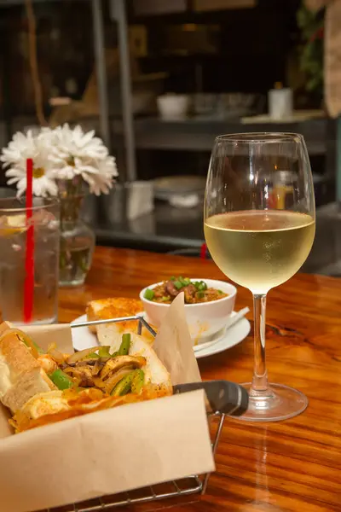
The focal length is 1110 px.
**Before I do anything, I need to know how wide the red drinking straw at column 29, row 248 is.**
I'd say 0.5 cm.

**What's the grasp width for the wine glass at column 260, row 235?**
7.9 cm, roughly.

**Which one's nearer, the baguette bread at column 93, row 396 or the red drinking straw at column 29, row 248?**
Looks like the baguette bread.

